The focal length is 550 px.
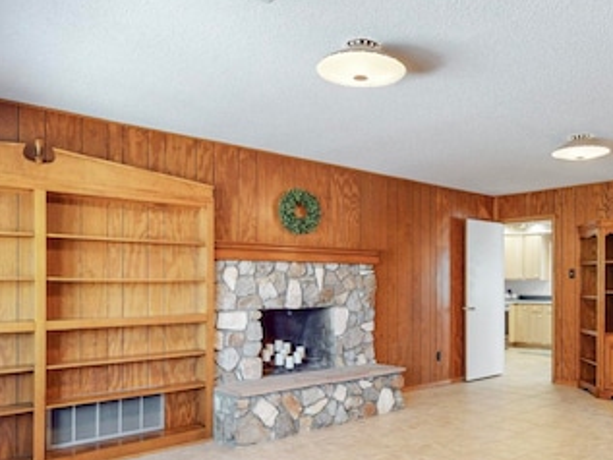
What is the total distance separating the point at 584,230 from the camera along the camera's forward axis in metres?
6.14

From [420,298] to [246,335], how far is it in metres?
2.41

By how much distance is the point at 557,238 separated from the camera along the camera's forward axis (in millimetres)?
6545

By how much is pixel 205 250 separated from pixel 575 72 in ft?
10.0

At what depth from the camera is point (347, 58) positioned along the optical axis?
2.79 m

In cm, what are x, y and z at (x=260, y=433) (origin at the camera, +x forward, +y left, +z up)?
(429, 35, -163)

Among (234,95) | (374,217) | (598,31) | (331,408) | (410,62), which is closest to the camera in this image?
(598,31)

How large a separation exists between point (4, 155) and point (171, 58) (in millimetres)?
1347

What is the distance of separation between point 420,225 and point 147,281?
328cm

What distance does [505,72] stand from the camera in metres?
3.09

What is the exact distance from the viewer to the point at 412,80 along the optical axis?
3.30m

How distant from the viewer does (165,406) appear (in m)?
4.55

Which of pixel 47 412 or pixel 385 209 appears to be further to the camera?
pixel 385 209

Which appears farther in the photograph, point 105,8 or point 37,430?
point 37,430

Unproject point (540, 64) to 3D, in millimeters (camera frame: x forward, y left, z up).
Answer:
(2952, -1301, 908)

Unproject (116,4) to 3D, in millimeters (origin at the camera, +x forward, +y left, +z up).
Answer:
(2663, 804, 974)

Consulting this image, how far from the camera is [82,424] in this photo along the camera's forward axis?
13.8 feet

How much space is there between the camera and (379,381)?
5.05 m

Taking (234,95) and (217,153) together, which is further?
(217,153)

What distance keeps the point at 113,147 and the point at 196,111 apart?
0.79m

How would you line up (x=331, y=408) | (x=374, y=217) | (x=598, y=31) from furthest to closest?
(x=374, y=217), (x=331, y=408), (x=598, y=31)

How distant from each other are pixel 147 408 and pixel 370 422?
188cm

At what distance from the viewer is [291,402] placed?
448 centimetres
